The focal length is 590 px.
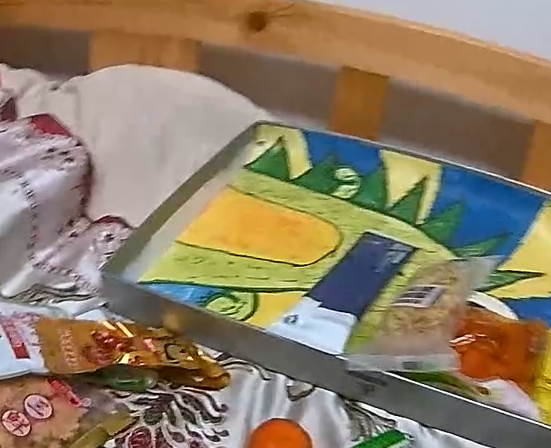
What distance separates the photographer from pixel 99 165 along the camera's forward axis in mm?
508

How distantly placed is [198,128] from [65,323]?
0.266 m

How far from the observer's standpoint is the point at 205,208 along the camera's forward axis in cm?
49.3

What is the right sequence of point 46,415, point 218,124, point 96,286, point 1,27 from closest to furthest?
point 46,415 → point 96,286 → point 218,124 → point 1,27

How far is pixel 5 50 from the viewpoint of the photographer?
0.629 metres

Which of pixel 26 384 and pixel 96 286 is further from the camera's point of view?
pixel 96 286

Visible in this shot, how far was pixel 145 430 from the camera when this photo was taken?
0.293m

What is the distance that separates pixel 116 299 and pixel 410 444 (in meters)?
0.211

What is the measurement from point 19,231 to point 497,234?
1.242 ft

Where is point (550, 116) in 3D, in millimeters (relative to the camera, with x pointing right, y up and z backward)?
(255, 105, -506)

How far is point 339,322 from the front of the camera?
344 millimetres

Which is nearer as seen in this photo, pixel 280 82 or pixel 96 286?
pixel 96 286

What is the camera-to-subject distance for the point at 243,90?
0.590m

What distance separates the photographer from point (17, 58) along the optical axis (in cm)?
62.8

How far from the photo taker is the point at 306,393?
0.340 m

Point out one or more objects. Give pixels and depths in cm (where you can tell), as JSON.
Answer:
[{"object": "grey tray", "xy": [462, 401], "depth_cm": 29.5}, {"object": "orange packet", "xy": [498, 349], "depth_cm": 35.1}, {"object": "clear nut bag", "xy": [31, 429]}, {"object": "gold packet", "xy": [127, 353], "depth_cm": 31.9}, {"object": "blue box", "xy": [358, 277], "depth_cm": 39.6}, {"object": "clear snack bag", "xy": [422, 309]}]

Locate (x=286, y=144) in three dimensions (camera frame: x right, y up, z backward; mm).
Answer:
(11, 73, -554)

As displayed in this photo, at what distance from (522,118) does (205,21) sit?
0.314 meters
